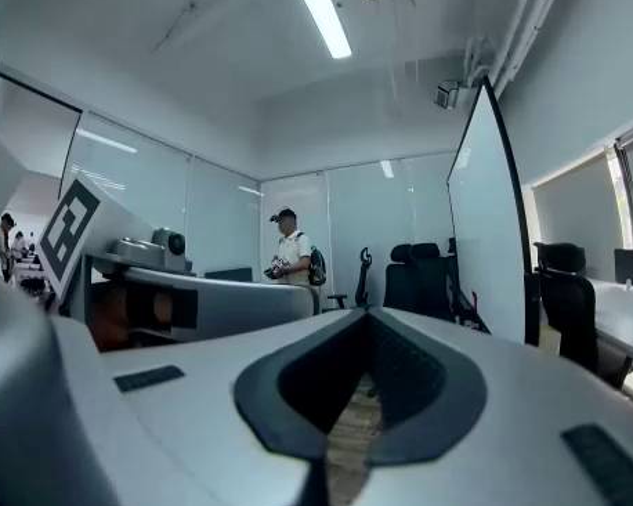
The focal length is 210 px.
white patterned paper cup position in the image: No white patterned paper cup in this image
the whiteboard @ (487, 221) camera depth: 59 cm
